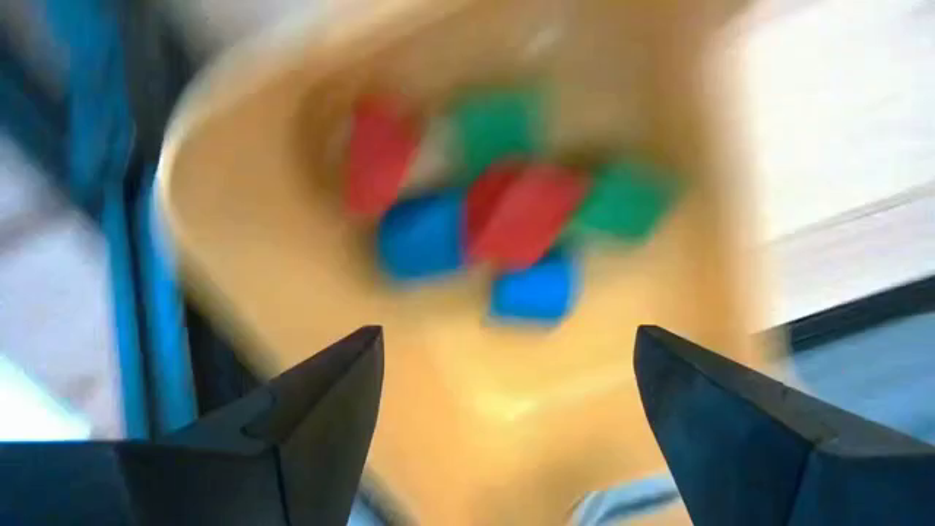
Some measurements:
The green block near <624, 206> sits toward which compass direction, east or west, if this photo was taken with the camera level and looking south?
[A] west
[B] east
A
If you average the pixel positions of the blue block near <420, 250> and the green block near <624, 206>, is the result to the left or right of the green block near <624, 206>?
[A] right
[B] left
B
